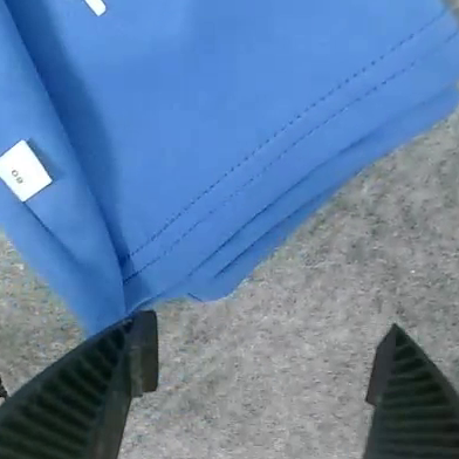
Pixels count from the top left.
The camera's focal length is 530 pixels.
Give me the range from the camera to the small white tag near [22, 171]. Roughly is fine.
0.18 meters.
